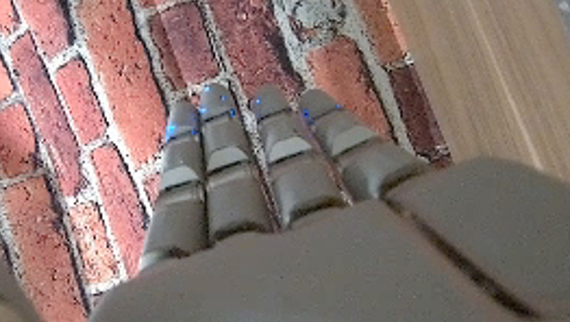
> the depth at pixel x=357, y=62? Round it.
Pixel x=357, y=62 sits about 0.52 m away.
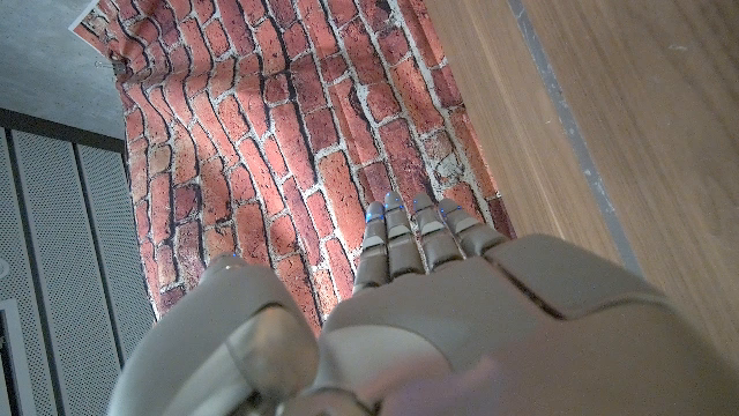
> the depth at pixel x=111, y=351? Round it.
Pixel x=111, y=351 sits about 1.04 m away.
